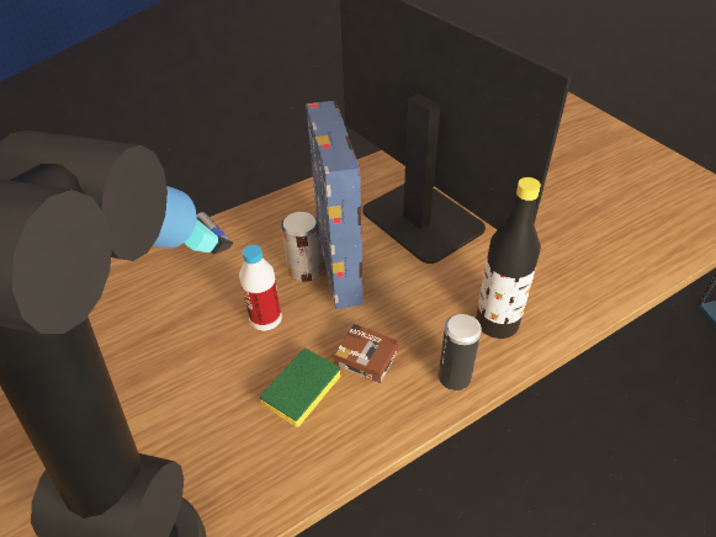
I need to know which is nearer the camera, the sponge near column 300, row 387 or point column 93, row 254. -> Point column 93, row 254.
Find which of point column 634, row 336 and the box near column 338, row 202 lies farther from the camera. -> Point column 634, row 336.
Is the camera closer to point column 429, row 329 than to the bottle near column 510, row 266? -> No.
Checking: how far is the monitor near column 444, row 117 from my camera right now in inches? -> Around 40 inches.
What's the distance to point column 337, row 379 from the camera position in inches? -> Around 38 inches.
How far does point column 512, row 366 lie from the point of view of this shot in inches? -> Around 38 inches.
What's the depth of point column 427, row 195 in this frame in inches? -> Around 45 inches.
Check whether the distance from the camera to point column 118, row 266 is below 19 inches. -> No.
